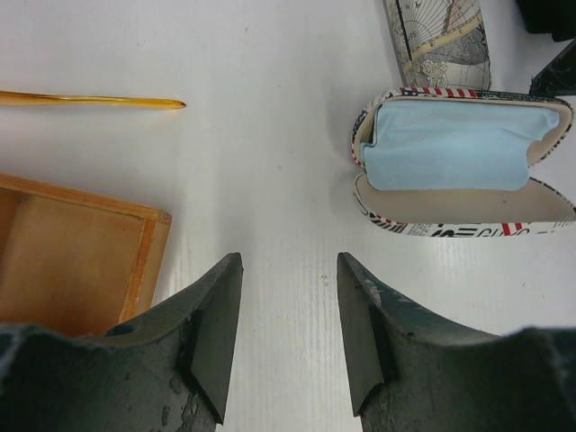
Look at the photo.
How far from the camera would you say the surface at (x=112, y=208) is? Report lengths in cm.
17.3cm.
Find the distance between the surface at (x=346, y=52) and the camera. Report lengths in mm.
257mm.
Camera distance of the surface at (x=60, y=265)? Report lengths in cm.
20.5cm.
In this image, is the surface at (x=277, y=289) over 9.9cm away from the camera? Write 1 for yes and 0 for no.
1
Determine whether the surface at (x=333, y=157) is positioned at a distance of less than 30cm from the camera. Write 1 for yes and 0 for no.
1
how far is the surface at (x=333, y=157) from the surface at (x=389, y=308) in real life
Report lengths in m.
0.173m.
